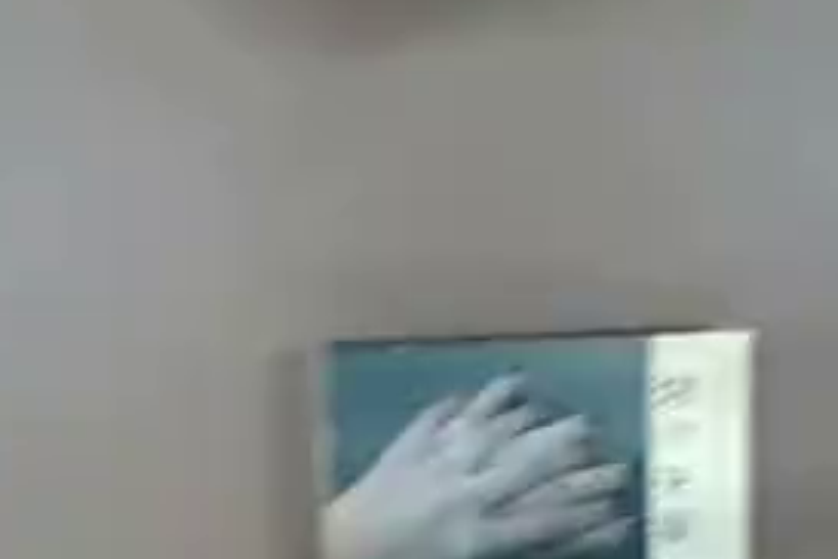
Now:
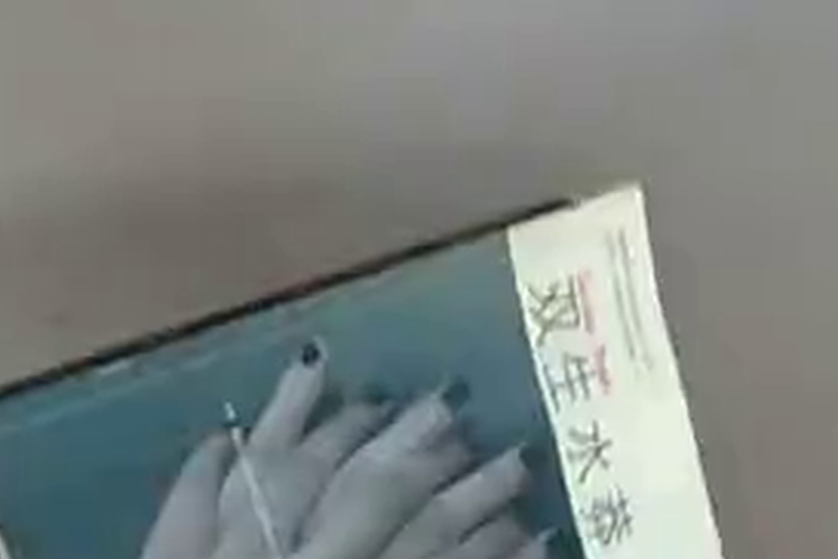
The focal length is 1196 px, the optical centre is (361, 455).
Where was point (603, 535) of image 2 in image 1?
[663, 535]
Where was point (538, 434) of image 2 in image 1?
[639, 460]
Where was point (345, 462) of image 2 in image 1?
[516, 436]
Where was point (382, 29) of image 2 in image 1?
[614, 203]
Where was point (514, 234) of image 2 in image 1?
[660, 340]
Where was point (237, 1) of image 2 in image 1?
[533, 171]
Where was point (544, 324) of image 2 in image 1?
[660, 397]
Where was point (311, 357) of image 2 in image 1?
[514, 372]
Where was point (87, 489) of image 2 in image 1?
[371, 404]
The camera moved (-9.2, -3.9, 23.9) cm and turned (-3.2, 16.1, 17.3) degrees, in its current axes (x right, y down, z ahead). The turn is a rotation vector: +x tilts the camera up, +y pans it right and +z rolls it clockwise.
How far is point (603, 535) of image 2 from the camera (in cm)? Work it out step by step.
Match in image 1: (663, 535)
Lens distortion: small
With the camera's turn undone = (663, 535) rotated by (3.2, -16.1, -17.3) degrees = (325, 426)
Shift in x = 325 - 603 = -278 px
Pixels from centre = 325 - 361 = -36 px
Depth = (focal length · move right - pixels from centre · move ahead) / shift = (1196 · (-9.2) - (-36) · 23.9) / (-278) = (-11003.2 - (-860.4)) / (-278) = -10142.8 / (-278) = 36.5 cm
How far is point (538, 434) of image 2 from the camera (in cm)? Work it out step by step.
Match in image 1: (639, 460)
Lens distortion: small
With the camera's turn undone = (639, 460) rotated by (3.2, -16.1, -17.3) degrees = (282, 363)
Shift in x = 282 - 538 = -256 px
Pixels from centre = 282 - 361 = -79 px
Depth = (focal length · move right - pixels from centre · move ahead) / shift = (1196 · (-9.2) - (-79) · 23.9) / (-256) = (-11003.2 - (-1888.1)) / (-256) = -9115.1 / (-256) = 35.6 cm
